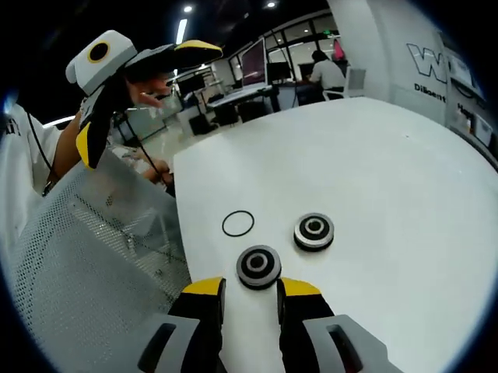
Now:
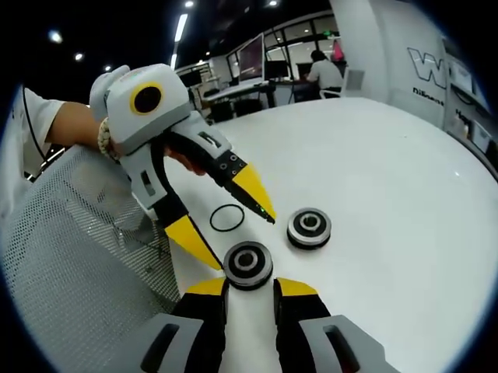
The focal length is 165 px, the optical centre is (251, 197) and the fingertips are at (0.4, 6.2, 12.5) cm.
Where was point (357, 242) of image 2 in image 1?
[358, 243]
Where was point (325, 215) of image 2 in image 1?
[328, 219]
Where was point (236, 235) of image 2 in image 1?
[247, 240]
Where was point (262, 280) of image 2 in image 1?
[272, 280]
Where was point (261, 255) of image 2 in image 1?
[270, 257]
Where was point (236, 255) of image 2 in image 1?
[248, 258]
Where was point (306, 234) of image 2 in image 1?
[311, 237]
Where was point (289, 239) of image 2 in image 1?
[296, 242]
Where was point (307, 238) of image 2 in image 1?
[312, 241]
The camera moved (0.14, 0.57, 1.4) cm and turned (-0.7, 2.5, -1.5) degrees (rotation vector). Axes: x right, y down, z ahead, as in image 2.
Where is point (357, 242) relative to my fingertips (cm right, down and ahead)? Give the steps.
In image 1: (358, 243)
Lens distortion: too large to triangulate
Depth by eye ≈ 13.6 cm
Right of the camera ≈ 10.6 cm
Down from the camera ≈ 4.4 cm
Offset = (right, down, depth) − fingertips = (10.6, 4.4, 13.6) − (0.4, 6.2, 12.5) = (10.2, -1.8, 1.1) cm
Is that point where the fingertips would close? no
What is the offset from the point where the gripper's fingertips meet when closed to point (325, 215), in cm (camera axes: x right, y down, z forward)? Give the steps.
In image 1: (328, 219)
Lens distortion: small
Corrected for the turn = (328, 219) rotated by (0.7, -2.5, 1.5) degrees = (319, 218)
Shift in x = 319 − 325 = -6 px, too small to triangulate
Depth by eye ≈ 14.7 cm
Right of the camera ≈ 7.2 cm
Down from the camera ≈ 1.7 cm
Offset = (right, down, depth) − fingertips = (7.2, 1.7, 14.7) − (0.4, 6.2, 12.5) = (6.8, -4.5, 2.2) cm
Is that point where the fingertips would close? no
